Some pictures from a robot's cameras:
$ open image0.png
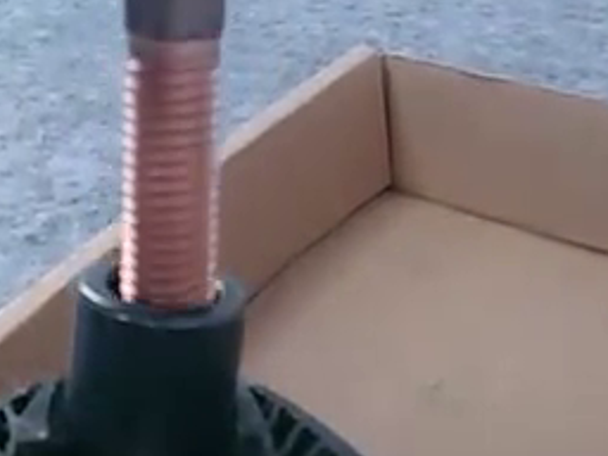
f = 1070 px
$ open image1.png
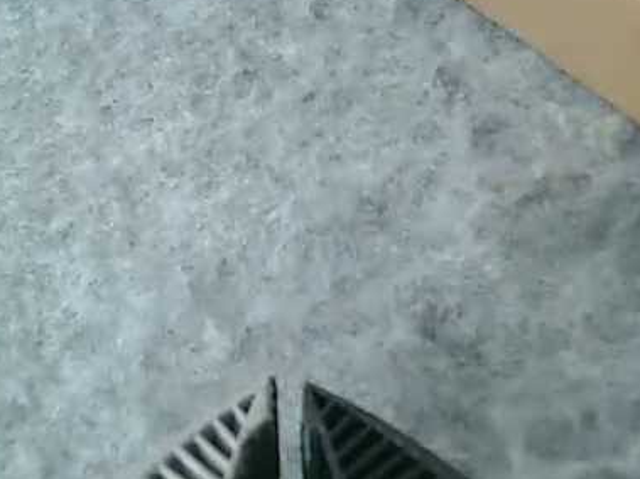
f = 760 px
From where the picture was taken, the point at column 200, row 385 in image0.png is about 10.6 centimetres away.
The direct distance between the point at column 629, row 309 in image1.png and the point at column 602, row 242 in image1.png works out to 1.6 centimetres.
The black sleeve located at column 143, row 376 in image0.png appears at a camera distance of 10.4 centimetres.
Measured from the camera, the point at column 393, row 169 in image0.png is 27.8 centimetres away.
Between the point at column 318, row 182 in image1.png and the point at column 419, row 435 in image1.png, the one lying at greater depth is the point at column 318, row 182 in image1.png.
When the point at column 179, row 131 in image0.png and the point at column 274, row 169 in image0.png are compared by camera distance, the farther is the point at column 274, row 169 in image0.png.
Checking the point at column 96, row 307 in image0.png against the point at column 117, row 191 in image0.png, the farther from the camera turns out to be the point at column 117, row 191 in image0.png.
